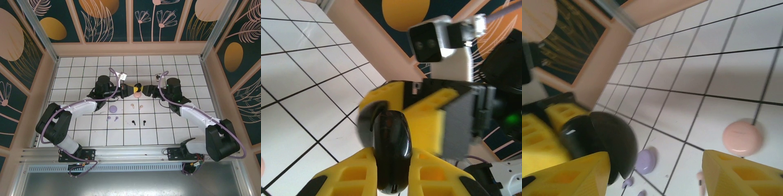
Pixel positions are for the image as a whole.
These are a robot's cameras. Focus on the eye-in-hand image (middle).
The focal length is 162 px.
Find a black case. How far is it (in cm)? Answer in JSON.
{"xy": [391, 143], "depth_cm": 7.5}
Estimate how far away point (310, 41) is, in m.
0.45
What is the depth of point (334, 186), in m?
0.06
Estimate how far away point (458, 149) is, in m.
0.12
